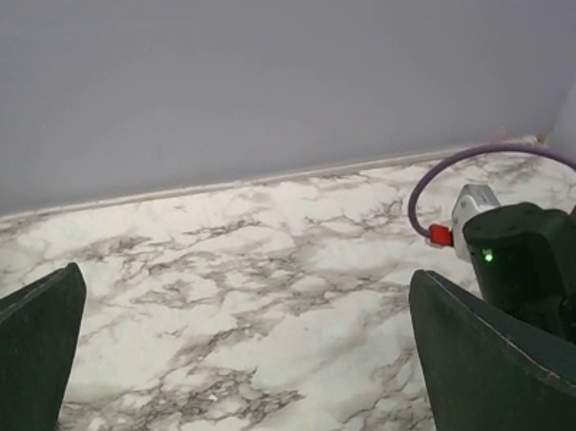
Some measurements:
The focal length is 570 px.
Operator: Say whether the spot at (227, 180) is located less than 20 inches from the camera that shot this.
Robot: No.
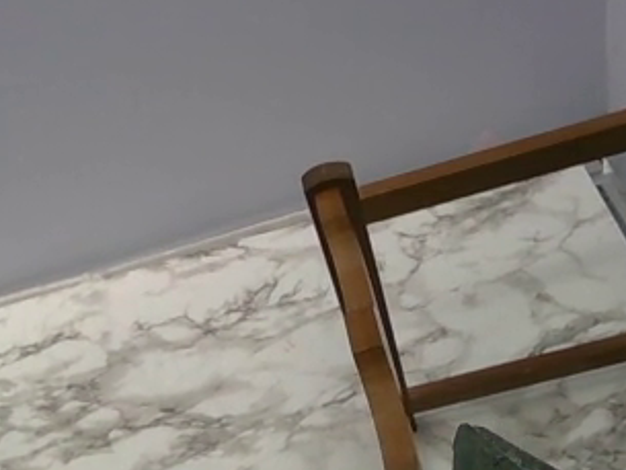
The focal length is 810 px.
Operator: Say whether the spot at (163, 17) is located less than 60 inches from the camera that shot this.
Robot: Yes.
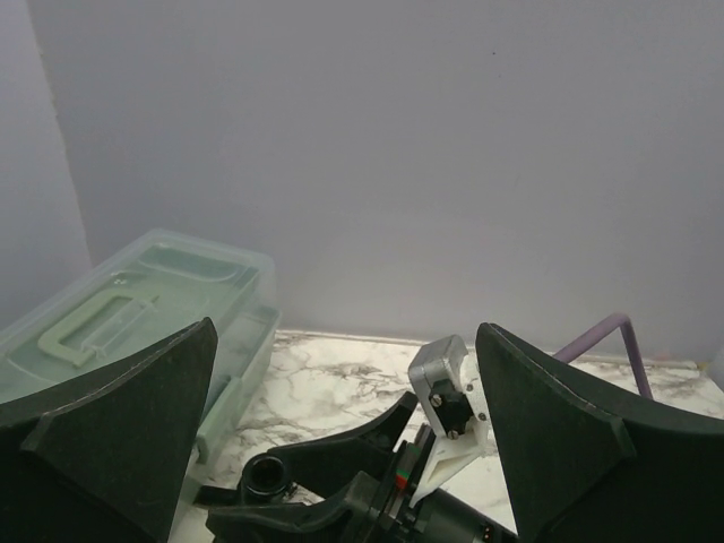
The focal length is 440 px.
Operator: Say whether the spot at (34, 458) is located less than 6 inches from the camera that shot this.
Robot: Yes.
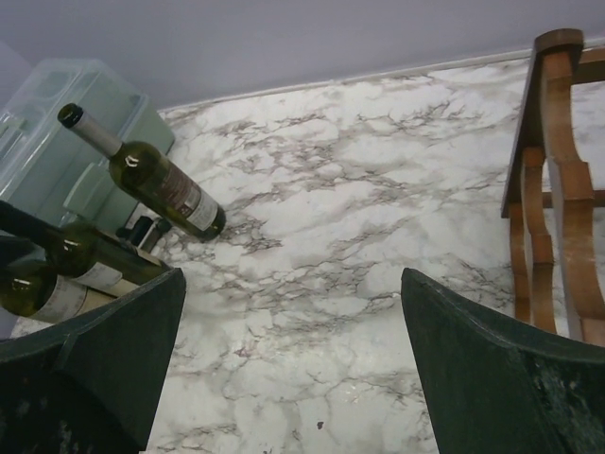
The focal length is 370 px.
Operator: Say whether the spot at (316, 266) is located less than 10 inches from the camera that shot this.
Robot: No.
